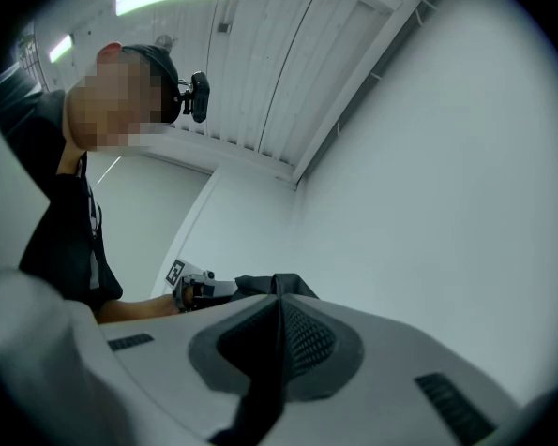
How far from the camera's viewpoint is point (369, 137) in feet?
2.34

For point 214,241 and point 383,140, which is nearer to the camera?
point 383,140

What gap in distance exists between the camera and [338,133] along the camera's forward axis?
3.828 feet

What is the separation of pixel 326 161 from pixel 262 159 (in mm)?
814

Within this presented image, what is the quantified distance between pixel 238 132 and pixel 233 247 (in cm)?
135.3

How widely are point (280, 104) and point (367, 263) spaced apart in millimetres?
1522

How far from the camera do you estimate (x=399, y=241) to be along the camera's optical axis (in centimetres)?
38.8

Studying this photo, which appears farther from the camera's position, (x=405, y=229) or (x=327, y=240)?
(x=327, y=240)

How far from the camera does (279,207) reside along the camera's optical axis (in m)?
1.59

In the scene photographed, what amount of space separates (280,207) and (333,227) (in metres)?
0.85

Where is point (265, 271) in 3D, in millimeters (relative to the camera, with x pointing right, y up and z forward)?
(-119, -438, 1243)

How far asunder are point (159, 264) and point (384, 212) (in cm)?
175.8

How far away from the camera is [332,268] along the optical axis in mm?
684

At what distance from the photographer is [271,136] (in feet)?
4.93

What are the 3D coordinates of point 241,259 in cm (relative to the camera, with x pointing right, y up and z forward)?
(-33.5, -32.3, 122.3)

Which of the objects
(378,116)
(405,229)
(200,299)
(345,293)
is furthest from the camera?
(378,116)

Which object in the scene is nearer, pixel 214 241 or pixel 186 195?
pixel 214 241

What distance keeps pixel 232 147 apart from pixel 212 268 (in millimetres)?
1446

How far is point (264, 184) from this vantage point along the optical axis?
1.67 m

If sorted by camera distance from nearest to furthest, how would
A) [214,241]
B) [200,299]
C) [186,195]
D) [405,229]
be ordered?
[200,299] < [405,229] < [214,241] < [186,195]

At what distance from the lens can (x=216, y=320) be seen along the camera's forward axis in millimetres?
59

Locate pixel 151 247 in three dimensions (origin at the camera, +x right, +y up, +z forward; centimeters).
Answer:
(-129.1, -24.8, 113.9)

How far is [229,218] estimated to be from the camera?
134.8 centimetres
